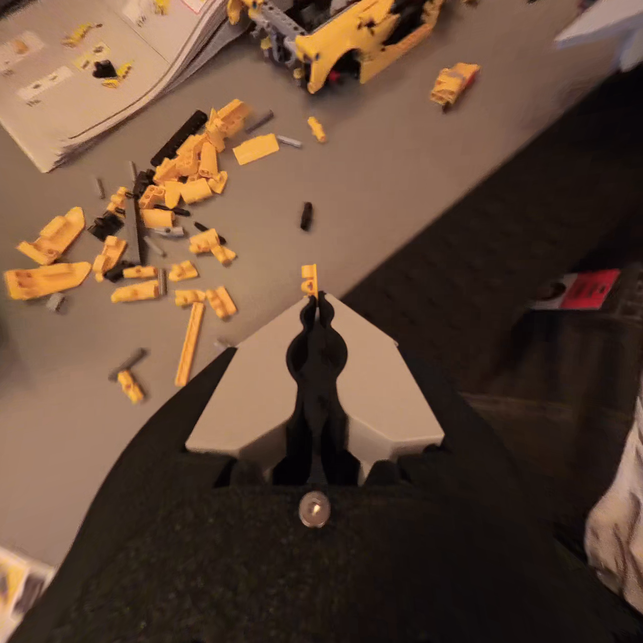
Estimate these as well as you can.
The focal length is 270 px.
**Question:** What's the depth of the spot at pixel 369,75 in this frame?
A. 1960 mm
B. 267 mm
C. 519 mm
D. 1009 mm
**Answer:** B

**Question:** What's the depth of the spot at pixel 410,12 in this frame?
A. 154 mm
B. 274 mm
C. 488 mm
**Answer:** B

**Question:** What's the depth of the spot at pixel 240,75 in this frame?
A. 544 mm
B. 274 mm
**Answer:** B

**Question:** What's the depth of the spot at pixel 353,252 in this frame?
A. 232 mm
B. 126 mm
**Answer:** A

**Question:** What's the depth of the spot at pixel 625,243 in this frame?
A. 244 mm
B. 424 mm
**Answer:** A

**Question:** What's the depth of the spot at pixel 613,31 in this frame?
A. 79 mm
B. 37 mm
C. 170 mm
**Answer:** C

